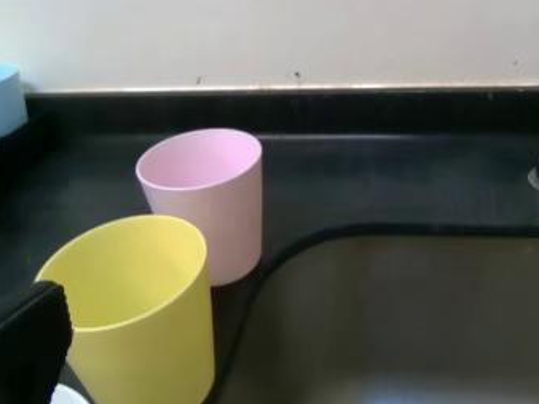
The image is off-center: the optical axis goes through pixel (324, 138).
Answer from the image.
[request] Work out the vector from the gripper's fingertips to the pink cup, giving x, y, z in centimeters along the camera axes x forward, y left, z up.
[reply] 18.7, 6.6, -0.5
